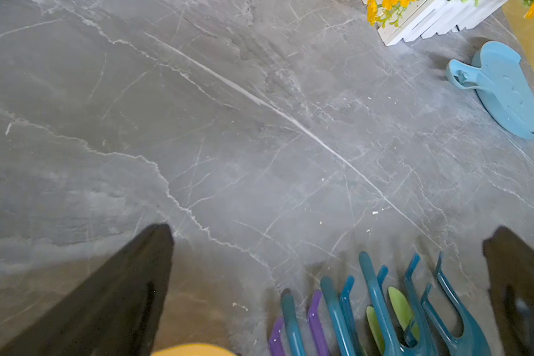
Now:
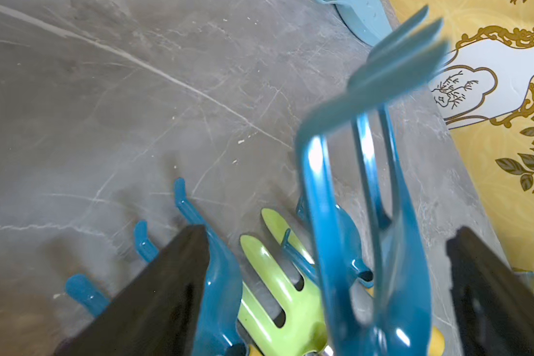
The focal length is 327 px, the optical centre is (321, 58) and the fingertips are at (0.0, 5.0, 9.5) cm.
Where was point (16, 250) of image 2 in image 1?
[216, 259]
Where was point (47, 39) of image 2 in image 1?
[249, 105]
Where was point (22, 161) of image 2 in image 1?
[226, 192]
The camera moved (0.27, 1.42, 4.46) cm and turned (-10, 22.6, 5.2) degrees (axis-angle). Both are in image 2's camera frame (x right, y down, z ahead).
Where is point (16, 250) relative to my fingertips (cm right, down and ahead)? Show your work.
In image 1: (216, 259)
Lens distortion: small
Corrected for the turn = (216, 259) rotated by (10, -22.6, -5.2) degrees = (85, 236)
Shift in x = 85 - 16 = 69 px
Pixels from centre = 85 - 321 = -236 px
Depth = (focal length · move right - pixels from centre · move ahead) / shift = (327 · 0.27 - (-236) · 4.46) / 69 = (88.29 - (-1052.56)) / 69 = 1140.85 / 69 = 16.5 cm
Right of the camera ≈ -15.4 cm
Down from the camera ≈ 9.1 cm
From the fingertips = (right, down, depth) - fingertips = (-15.4, 9.1, 16.5) - (0.0, 5.0, 9.5) = (-15.4, 4.1, 7.0) cm
Between the fingers? no
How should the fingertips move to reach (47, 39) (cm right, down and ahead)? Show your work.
In image 1: (249, 105)
Lens distortion: small
Corrected for the turn = (249, 105) rotated by (10, -22.6, -5.2) degrees = (97, 64)
Shift in x = 97 - 47 = 50 px
Pixels from centre = 97 - 321 = -224 px
Depth = (focal length · move right - pixels from centre · move ahead) / shift = (327 · 0.27 - (-224) · 4.46) / 50 = (88.29 - (-999.04)) / 50 = 1087.33 / 50 = 21.7 cm
Right of the camera = (x - centre x) · depth / focal length = (47 - 321) · 21.7 / 327 = -18.2 cm
Down from the camera = (y - centre y) · depth / focal length = (39 - 58) · 21.7 / 327 = -1.3 cm
From the fingertips = (right, down, depth) - fingertips = (-18.2, -1.3, 21.7) - (0.0, 5.0, 9.5) = (-18.2, -6.3, 12.2) cm
Between the fingers? no
